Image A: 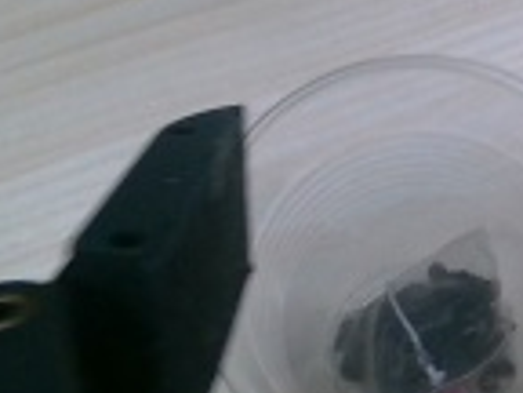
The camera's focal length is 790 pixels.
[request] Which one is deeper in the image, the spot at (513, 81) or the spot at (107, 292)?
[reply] The spot at (513, 81).
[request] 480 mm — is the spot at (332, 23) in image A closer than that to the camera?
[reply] Yes.
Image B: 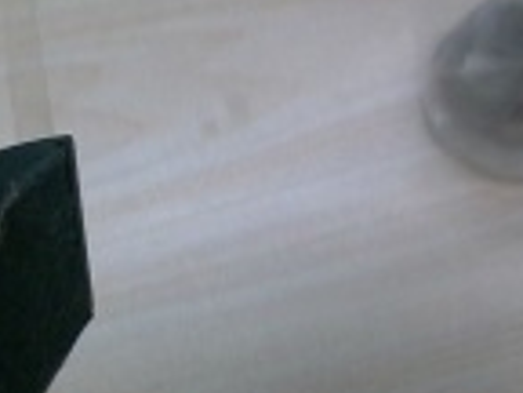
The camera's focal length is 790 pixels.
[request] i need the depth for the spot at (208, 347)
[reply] 181 mm.
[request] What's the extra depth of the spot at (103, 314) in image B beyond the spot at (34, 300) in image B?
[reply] 102 mm.
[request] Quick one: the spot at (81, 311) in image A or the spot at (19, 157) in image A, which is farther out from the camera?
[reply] The spot at (19, 157) in image A.
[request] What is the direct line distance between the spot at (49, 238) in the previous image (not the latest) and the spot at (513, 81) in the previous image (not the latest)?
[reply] 145 mm.
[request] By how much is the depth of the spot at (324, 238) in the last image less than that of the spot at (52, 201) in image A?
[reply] 65 mm.
